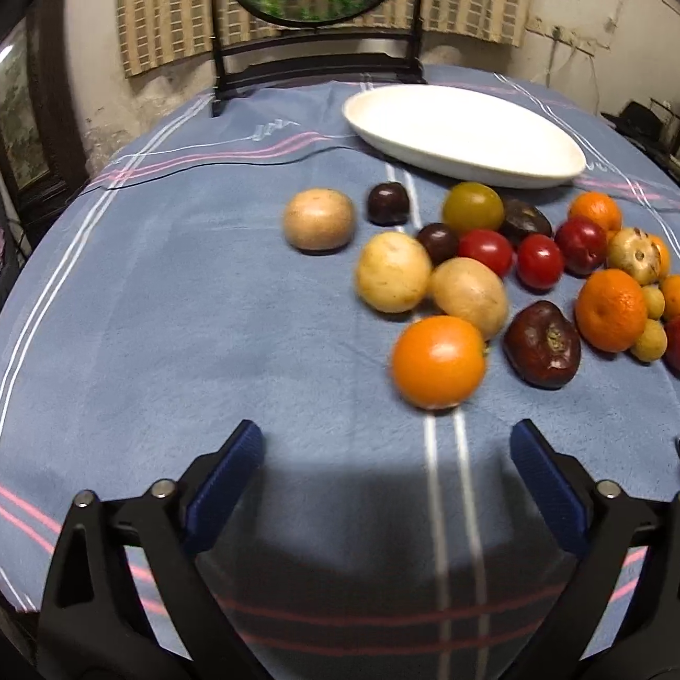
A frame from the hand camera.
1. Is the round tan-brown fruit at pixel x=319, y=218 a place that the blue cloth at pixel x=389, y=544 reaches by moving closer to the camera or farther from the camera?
farther
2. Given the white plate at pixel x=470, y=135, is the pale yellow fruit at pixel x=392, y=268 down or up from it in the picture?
down
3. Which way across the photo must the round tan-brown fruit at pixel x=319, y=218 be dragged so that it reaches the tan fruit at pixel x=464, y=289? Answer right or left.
right
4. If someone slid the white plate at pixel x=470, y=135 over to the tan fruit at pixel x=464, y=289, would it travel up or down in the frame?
down
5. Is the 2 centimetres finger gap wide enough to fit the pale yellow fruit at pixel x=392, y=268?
no
